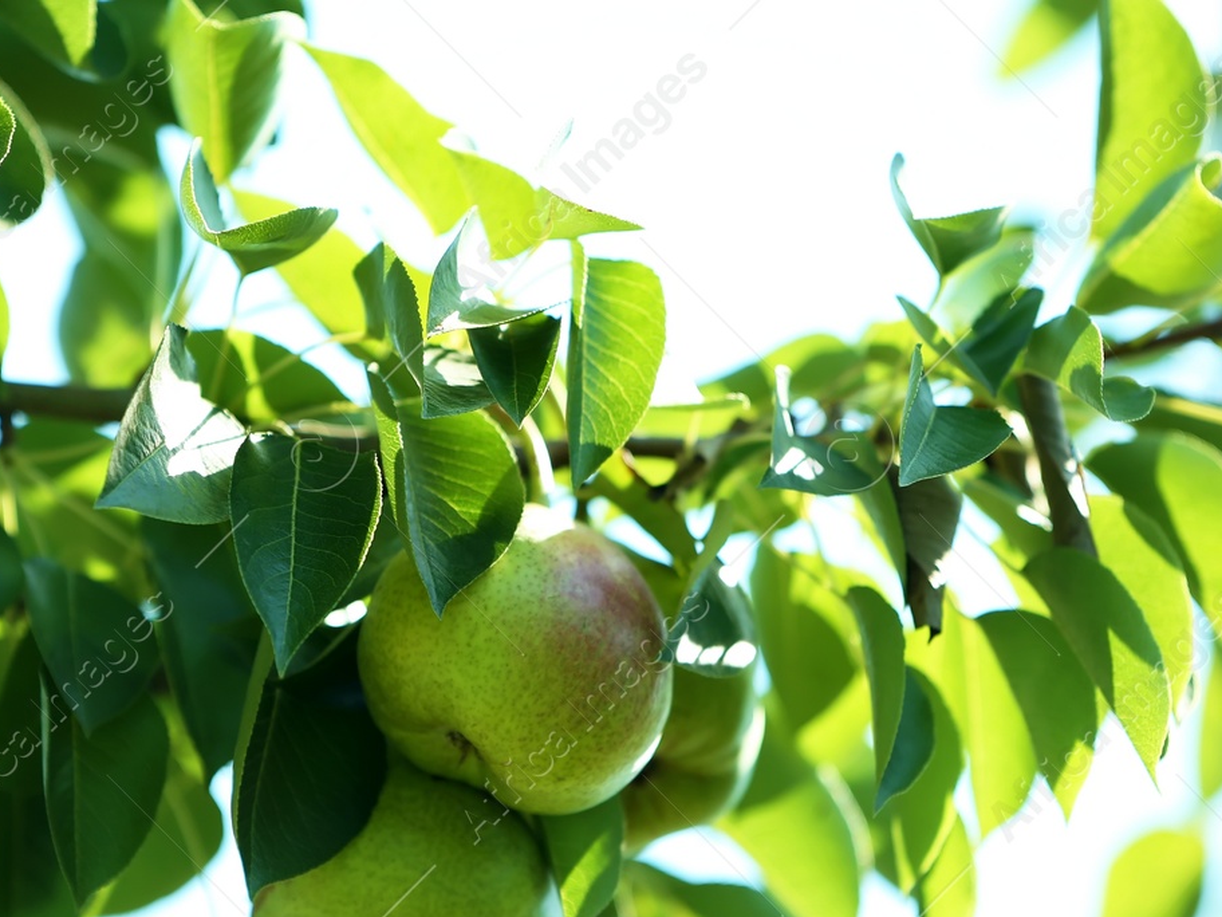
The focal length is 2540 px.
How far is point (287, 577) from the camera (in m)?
0.473
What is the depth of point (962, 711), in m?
0.591
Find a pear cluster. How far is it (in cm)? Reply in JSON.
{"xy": [484, 790], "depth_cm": 56.5}
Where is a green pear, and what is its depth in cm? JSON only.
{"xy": [524, 669], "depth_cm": 52.5}
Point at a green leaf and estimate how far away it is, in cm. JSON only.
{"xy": [12, 837], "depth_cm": 59.3}
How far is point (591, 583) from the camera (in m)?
0.536
